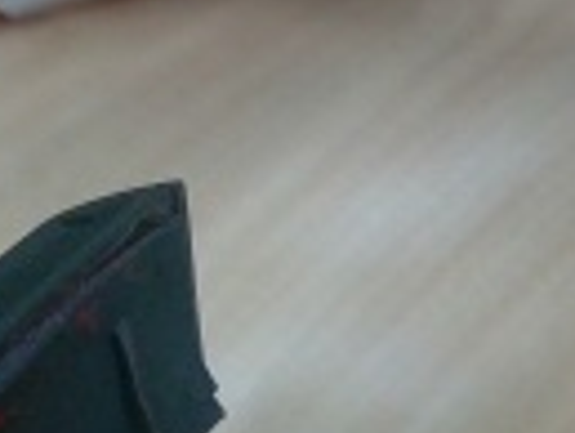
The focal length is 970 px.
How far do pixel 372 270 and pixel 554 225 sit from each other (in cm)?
4.9

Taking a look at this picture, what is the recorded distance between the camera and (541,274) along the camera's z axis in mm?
233

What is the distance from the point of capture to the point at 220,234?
0.252 meters

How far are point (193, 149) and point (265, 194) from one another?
2.6 cm

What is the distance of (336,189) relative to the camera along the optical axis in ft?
0.848

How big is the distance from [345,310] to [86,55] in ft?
0.402

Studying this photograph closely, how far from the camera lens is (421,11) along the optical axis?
0.308 metres

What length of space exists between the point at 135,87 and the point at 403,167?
0.271 ft

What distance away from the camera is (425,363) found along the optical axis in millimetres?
219

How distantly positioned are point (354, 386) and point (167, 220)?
131 mm

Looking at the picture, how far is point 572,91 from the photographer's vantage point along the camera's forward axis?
0.276 meters

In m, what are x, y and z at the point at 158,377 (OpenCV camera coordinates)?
(-0.011, 0.015, 0.093)

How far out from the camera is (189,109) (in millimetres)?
285

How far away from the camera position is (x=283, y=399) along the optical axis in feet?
0.716

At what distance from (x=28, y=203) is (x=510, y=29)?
0.147m

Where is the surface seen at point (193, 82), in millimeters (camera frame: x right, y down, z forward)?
(-25, -39, 293)

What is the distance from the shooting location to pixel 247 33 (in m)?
0.306

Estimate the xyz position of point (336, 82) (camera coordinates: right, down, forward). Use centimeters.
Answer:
(1.5, -3.9, 28.8)
